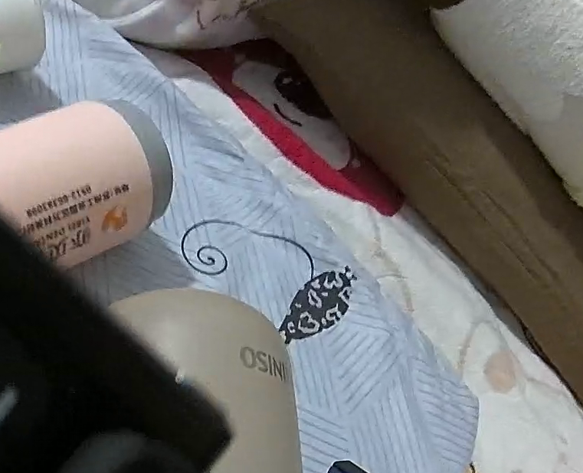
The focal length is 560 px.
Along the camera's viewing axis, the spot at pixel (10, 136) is 0.191 metres out.
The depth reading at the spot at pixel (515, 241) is 0.381 metres.
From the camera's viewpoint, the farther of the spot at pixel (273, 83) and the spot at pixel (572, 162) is the spot at pixel (273, 83).
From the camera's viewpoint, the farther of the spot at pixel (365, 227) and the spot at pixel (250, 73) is the spot at pixel (250, 73).
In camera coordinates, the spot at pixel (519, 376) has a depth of 0.372 metres.
